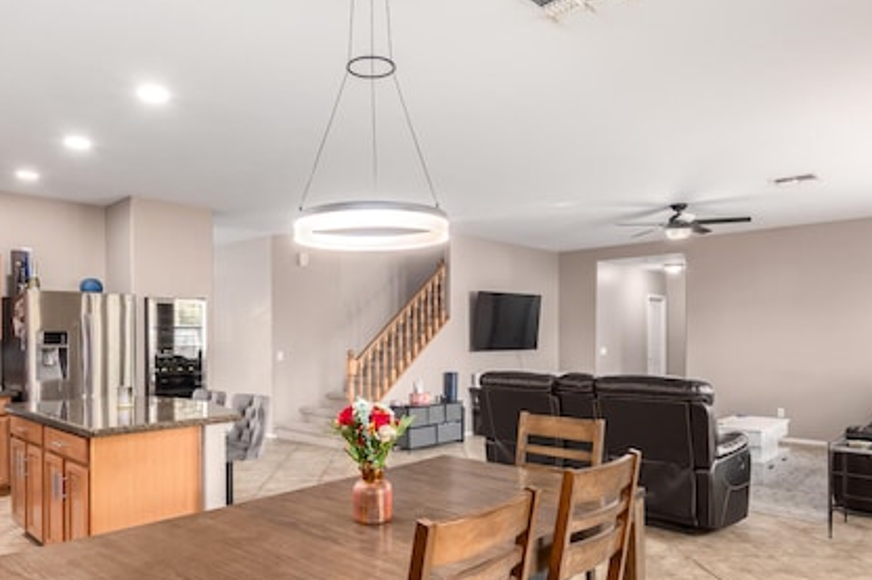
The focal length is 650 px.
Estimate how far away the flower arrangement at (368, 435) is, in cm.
205.7
